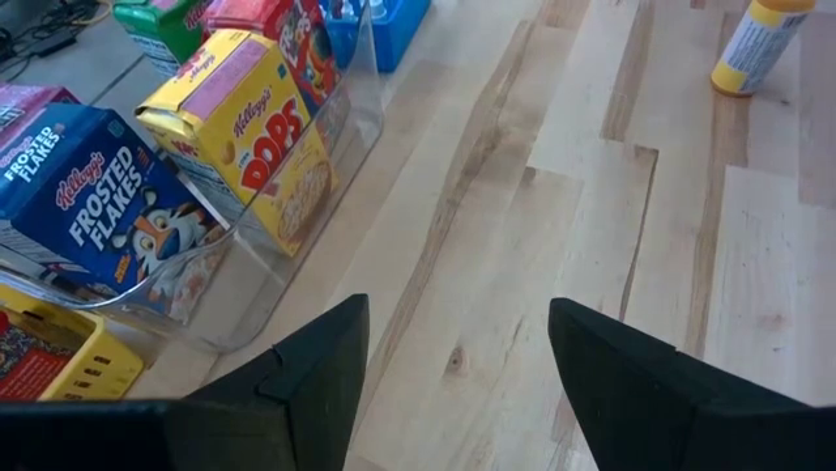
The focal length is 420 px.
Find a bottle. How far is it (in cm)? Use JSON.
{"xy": [773, 18], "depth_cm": 27.6}
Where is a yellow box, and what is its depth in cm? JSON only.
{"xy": [225, 117], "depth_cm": 20.7}
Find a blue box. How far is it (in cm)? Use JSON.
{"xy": [102, 215], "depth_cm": 21.3}
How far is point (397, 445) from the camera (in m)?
0.229
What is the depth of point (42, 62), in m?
0.481
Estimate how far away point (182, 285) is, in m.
0.268
